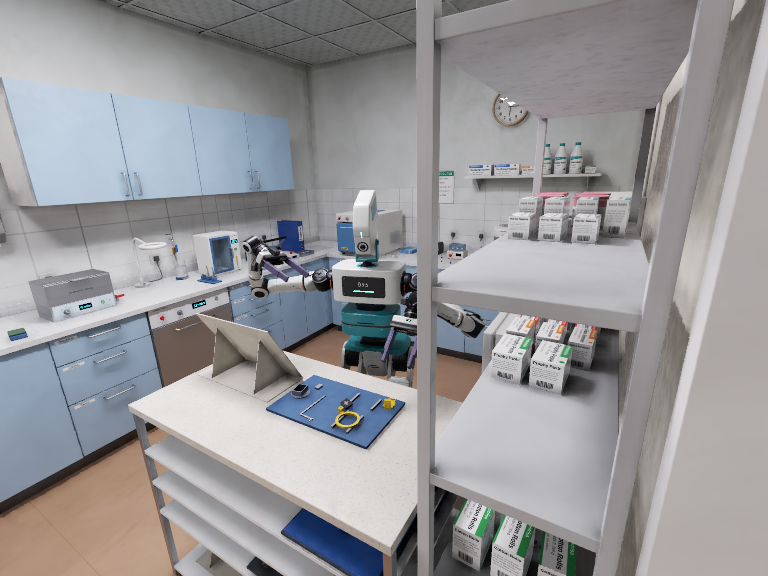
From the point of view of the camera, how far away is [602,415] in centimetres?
97.9

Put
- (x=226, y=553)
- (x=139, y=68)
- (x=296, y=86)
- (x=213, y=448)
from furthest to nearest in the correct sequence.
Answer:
(x=296, y=86)
(x=139, y=68)
(x=226, y=553)
(x=213, y=448)

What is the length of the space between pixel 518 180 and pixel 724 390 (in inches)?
124.26

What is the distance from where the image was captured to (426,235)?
0.662m

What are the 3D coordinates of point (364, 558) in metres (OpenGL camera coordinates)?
(-0.051, -0.704, -0.977)

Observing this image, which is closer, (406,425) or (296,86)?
(406,425)

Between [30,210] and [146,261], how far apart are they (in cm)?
74.7

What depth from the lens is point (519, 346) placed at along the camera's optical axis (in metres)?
1.175

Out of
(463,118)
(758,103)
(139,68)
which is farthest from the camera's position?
(463,118)

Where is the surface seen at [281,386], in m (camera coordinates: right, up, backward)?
(-0.402, -0.386, -1.470)

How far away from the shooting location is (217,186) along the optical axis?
2988 mm

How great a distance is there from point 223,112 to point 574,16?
10.044 feet

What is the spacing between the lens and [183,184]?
2.751m

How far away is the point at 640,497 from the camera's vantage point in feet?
2.339

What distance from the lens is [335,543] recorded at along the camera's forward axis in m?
1.019

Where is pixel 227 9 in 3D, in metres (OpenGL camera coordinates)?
(-1.105, 1.966, -2.649)

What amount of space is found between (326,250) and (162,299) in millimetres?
1783

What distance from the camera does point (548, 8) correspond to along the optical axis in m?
0.490

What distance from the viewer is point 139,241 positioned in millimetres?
2663

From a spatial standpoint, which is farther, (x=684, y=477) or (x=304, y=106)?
(x=304, y=106)

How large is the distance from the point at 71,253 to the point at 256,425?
7.200 feet

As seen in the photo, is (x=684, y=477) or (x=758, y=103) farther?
(x=684, y=477)

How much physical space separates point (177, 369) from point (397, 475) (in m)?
2.175
